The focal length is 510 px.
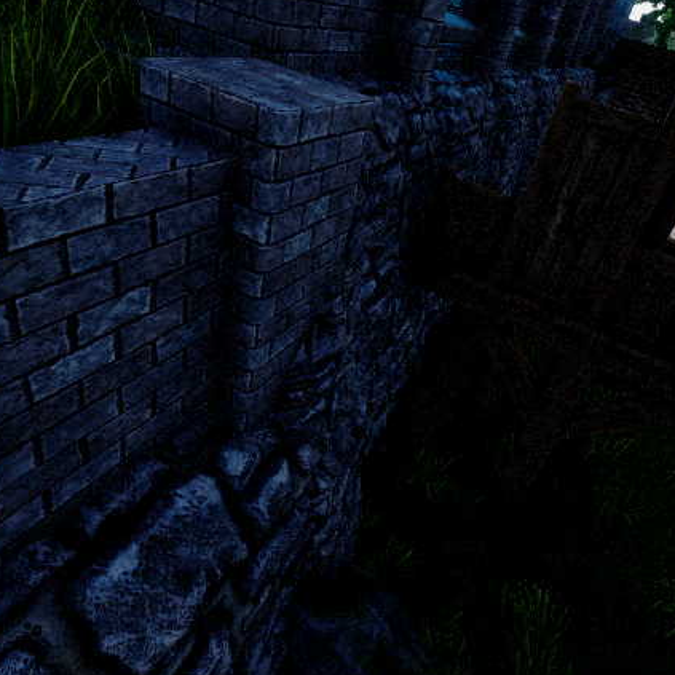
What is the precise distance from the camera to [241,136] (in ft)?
8.55

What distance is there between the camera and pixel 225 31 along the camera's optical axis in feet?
12.6

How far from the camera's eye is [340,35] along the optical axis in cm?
432

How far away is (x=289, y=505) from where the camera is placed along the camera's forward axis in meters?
4.08

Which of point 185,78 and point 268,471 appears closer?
point 185,78

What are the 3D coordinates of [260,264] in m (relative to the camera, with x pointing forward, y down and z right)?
(2.95, -0.44, -0.43)

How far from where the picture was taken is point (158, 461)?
132 inches

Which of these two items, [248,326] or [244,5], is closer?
[248,326]

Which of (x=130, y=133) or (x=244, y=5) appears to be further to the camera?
(x=244, y=5)

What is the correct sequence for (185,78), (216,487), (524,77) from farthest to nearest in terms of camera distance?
(524,77) > (216,487) > (185,78)

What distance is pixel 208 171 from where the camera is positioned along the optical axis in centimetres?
257

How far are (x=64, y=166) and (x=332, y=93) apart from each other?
1578 mm

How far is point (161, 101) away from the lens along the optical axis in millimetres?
2791

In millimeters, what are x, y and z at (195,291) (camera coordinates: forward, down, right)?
(2948, -277, -785)

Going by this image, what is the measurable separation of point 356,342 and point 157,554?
7.03ft

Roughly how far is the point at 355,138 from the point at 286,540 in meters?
2.95

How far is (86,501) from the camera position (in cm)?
304

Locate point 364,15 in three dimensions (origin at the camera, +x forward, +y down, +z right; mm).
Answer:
(4462, -3009, 253)

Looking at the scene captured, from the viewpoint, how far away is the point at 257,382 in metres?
3.55

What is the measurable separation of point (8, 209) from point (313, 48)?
3125 mm

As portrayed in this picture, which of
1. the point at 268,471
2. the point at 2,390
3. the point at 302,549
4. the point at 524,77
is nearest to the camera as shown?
the point at 2,390

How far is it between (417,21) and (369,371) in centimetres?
364

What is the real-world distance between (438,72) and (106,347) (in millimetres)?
5600
